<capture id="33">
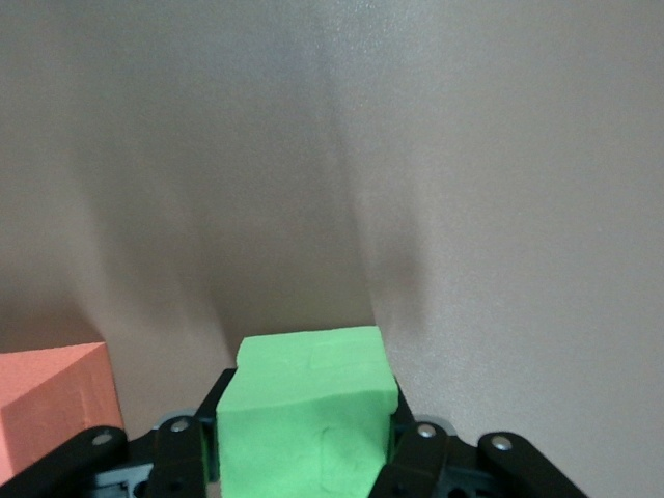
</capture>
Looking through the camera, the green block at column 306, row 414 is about 123 mm away.
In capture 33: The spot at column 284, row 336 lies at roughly 173 mm from the camera.
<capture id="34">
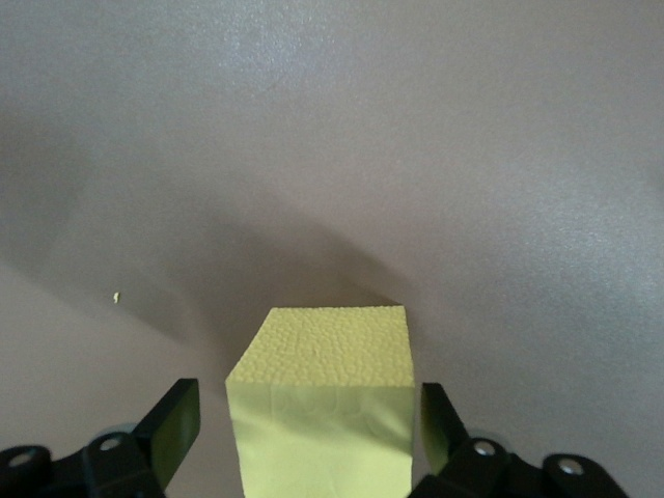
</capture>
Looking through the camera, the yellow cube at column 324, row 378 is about 129 mm away.
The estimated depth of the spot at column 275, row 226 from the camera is 176 mm.
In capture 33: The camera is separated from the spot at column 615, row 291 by 175 mm.
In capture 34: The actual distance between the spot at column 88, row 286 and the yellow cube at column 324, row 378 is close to 137 mm.
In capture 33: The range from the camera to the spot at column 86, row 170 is 177 mm.
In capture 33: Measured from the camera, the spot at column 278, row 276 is 180 mm away.
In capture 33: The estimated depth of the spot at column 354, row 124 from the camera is 171 mm.
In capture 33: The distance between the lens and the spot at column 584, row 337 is 179 mm.
